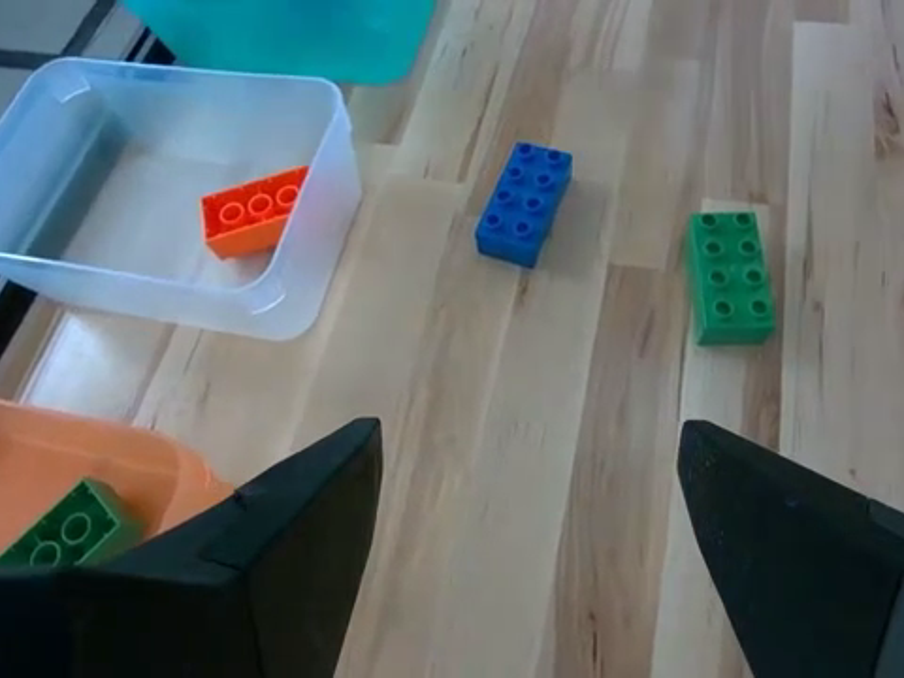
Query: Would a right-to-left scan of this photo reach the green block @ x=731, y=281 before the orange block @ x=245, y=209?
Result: yes
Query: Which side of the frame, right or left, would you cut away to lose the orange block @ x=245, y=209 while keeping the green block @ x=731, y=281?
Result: left
